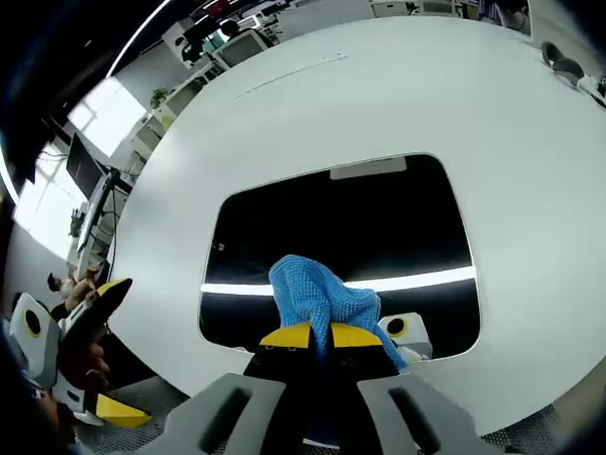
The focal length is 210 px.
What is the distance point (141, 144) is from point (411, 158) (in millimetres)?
4816

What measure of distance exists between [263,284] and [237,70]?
3.092ft

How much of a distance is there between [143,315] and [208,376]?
0.172 m

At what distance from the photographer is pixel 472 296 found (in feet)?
0.317

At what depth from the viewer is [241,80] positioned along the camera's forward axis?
1.777 feet

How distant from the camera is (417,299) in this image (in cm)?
11.3

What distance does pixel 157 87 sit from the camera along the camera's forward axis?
2917mm

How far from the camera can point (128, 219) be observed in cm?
43.4

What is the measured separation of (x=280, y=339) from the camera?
86 mm

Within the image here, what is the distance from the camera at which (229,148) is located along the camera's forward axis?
310 mm

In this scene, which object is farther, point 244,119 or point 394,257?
point 244,119

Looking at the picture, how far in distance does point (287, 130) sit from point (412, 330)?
264 mm

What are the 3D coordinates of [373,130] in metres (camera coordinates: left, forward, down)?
(-0.075, 0.201, -0.104)

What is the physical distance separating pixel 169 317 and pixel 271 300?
6.13 inches

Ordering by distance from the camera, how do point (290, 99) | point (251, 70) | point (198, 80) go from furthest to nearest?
1. point (198, 80)
2. point (251, 70)
3. point (290, 99)

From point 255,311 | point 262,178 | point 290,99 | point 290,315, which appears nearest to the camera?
point 290,315

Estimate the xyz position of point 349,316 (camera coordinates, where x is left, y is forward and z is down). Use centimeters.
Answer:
(-2.5, 10.4, 4.8)

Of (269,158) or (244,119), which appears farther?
(244,119)

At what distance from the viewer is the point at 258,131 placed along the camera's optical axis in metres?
0.296

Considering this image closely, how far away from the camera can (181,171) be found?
0.361 meters

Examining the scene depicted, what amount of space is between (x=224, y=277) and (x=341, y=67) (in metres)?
0.409

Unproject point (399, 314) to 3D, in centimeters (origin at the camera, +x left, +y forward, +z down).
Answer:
(-6.0, 11.4, 5.4)
